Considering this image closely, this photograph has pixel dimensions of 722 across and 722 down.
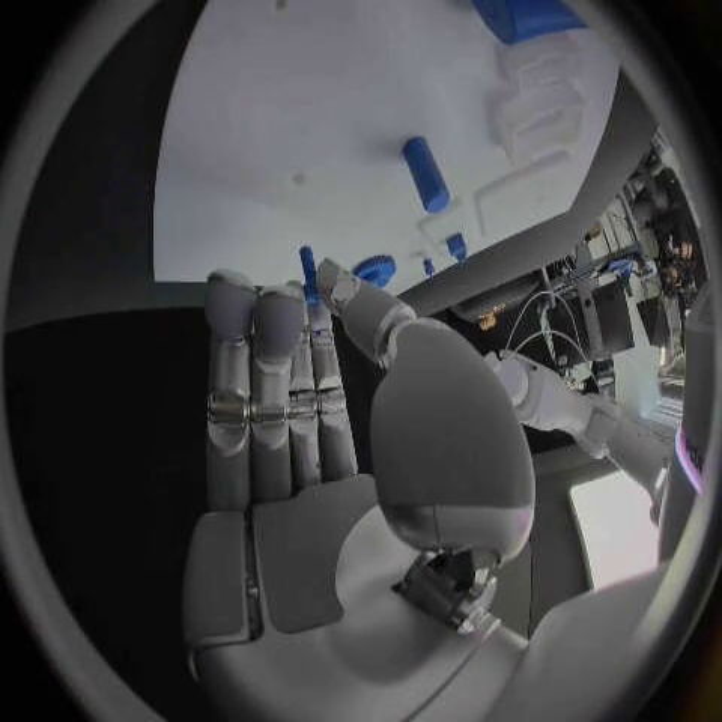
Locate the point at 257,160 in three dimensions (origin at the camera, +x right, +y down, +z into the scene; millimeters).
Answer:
(-55, -91, 86)

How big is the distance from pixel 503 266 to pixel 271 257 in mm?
509

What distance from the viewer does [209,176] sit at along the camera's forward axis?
0.260ft

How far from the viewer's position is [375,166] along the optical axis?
0.11 m

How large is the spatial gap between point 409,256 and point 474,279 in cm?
29.9

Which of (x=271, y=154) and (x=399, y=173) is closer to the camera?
(x=271, y=154)

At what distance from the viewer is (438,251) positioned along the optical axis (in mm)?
263

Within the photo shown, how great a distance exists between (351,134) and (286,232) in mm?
86

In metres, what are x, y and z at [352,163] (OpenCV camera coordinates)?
(-0.001, -0.103, 0.109)

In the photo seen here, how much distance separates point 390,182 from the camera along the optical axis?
5.19 inches

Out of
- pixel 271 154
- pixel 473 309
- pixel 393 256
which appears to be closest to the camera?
pixel 271 154

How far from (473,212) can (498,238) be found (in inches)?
4.55

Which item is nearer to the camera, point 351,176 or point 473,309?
point 351,176

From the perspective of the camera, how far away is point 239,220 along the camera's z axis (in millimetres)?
120

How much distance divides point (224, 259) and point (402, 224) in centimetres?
17.6

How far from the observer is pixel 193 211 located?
93 mm

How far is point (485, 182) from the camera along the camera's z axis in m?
0.14

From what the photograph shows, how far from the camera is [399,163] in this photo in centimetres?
11.4

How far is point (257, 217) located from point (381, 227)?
0.12m

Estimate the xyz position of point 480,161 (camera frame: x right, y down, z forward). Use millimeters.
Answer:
(105, -133, 118)

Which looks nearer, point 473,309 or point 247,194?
point 247,194

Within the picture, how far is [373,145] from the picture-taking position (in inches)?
3.88

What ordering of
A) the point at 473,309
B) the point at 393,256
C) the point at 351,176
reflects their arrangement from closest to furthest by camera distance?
1. the point at 351,176
2. the point at 393,256
3. the point at 473,309
